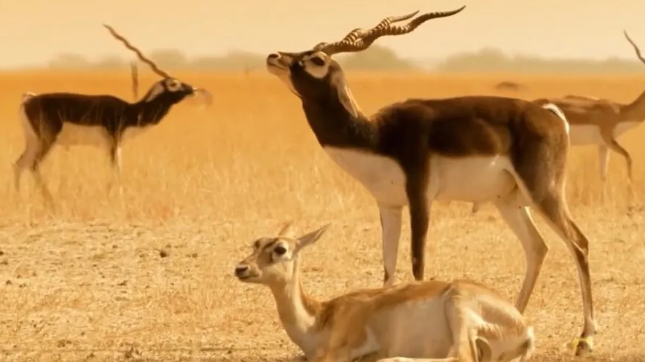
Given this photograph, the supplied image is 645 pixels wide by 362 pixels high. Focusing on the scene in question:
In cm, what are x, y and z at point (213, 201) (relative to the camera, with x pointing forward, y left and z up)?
(3030, 110, -21)

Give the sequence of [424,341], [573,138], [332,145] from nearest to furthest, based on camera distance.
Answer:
1. [424,341]
2. [332,145]
3. [573,138]

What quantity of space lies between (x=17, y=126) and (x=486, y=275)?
112 feet

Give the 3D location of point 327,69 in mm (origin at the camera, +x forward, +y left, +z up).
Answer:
(18764, -32, 697)

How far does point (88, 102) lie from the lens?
38485mm

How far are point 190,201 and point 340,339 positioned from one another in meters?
15.5

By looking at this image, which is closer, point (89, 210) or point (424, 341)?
point (424, 341)

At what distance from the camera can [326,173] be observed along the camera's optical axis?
34906 millimetres

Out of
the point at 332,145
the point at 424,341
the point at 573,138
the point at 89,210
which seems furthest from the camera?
the point at 573,138

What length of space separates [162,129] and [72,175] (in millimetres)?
20675

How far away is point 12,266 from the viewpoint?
23704mm

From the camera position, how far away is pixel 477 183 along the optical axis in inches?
723

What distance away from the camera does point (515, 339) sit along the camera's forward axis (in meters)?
14.9

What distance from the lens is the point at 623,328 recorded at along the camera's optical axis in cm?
1844

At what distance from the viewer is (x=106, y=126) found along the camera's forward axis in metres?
37.9

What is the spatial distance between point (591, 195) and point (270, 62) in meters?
14.0

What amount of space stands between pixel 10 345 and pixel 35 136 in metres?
19.3

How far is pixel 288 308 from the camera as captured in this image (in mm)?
15253

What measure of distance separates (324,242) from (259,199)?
4.87 meters

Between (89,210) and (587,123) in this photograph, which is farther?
(587,123)

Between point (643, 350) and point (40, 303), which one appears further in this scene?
point (40, 303)

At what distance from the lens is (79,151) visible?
42114mm

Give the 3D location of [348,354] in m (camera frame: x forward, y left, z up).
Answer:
(14.88, -0.13, -0.86)
